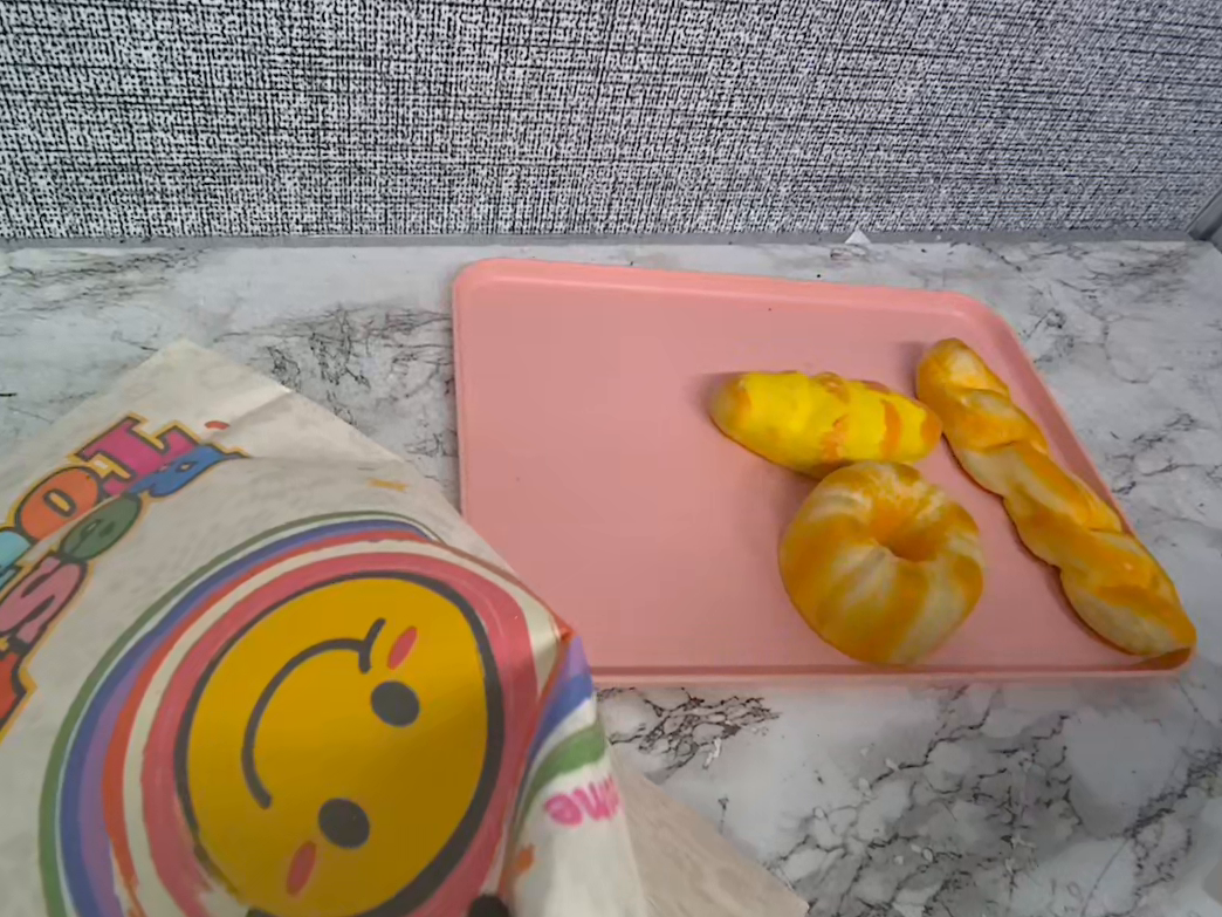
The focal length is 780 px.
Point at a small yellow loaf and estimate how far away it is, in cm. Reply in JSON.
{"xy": [810, 421], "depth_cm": 42.0}
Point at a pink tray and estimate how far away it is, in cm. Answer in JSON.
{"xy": [630, 513], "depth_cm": 40.5}
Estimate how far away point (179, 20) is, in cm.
42.3
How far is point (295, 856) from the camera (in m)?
0.113
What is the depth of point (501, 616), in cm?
12.5
